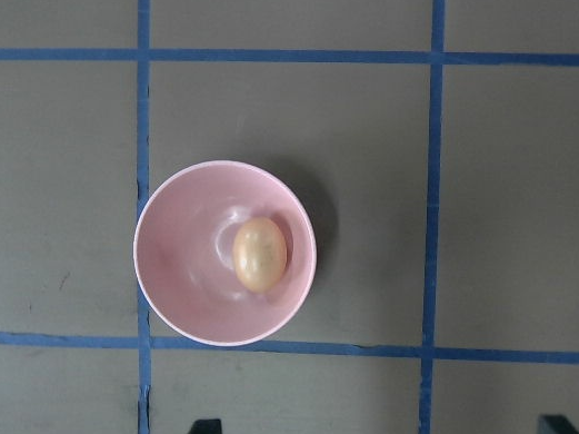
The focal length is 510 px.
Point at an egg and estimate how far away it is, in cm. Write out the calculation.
Location: (260, 245)
Endpoints: (259, 217), (259, 293)
Apparent size = 293 - 217 = 76 px
Physical size ≈ 5.9 cm
Depth = focal length · physical size / apparent size = 510 · 5.9 / 76 = 39.6 cm
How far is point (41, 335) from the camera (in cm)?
44.4
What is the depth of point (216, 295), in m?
0.423
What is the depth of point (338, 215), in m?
0.424
